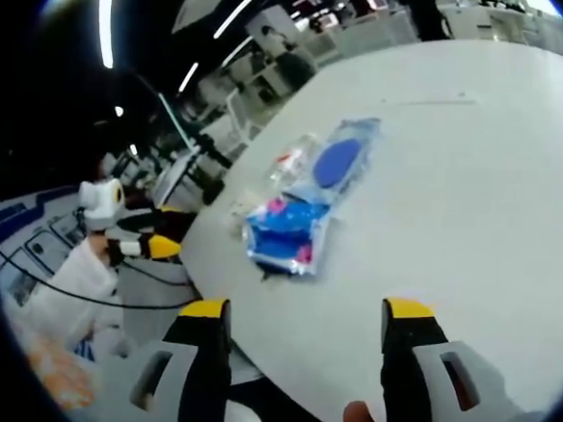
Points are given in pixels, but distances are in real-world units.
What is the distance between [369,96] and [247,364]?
64.8 cm

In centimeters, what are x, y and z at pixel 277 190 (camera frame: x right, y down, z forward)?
(-0.8, -4.0, 39.2)

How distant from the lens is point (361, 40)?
2.424 ft

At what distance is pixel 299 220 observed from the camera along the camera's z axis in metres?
0.290

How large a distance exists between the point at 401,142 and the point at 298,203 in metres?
0.214

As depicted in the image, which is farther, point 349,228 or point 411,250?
point 349,228

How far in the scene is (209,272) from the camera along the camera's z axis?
434 millimetres

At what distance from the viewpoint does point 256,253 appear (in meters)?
0.322

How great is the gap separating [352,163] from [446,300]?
261 mm

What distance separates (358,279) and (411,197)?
0.436ft

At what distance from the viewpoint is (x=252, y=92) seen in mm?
4061

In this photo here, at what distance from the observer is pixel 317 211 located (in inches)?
11.31

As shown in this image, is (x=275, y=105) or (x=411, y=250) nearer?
(x=411, y=250)

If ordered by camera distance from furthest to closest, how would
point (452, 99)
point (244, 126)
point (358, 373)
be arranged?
point (244, 126), point (452, 99), point (358, 373)

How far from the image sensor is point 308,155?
409 millimetres

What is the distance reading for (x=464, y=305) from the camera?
124 mm

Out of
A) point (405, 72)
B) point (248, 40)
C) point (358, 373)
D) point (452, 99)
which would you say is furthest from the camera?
point (248, 40)

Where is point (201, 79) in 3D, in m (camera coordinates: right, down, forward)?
(-1.992, -3.080, 3.844)

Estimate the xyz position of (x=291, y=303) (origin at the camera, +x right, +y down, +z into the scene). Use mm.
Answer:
(12, 128, 263)

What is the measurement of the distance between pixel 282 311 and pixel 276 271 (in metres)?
0.063

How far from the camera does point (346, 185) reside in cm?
31.6

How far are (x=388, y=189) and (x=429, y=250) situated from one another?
4.52 inches

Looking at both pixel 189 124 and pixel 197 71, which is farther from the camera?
pixel 197 71
